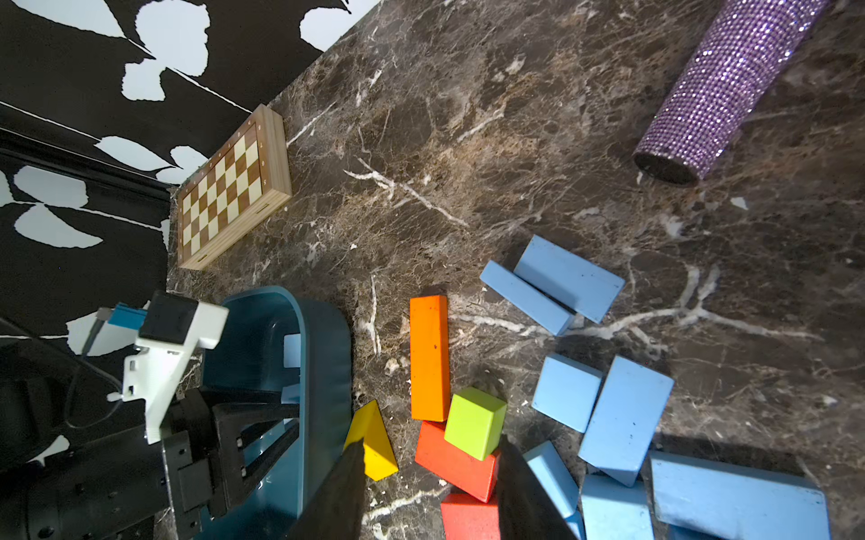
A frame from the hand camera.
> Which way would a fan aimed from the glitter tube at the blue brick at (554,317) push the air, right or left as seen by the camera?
left
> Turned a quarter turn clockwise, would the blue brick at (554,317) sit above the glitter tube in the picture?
yes
